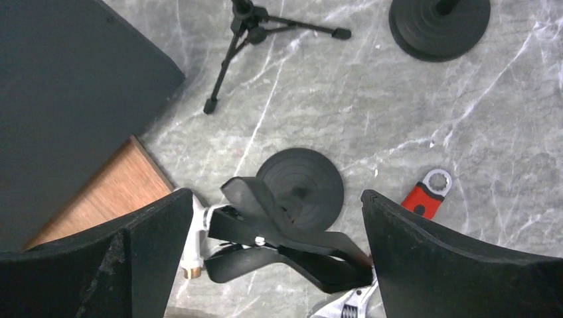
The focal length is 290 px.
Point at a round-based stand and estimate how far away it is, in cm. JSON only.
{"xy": [299, 175], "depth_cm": 33.9}
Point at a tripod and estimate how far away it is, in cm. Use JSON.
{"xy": [251, 14], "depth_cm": 29.4}
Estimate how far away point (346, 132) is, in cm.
35.0
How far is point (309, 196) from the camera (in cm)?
33.7
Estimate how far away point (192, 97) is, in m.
0.373
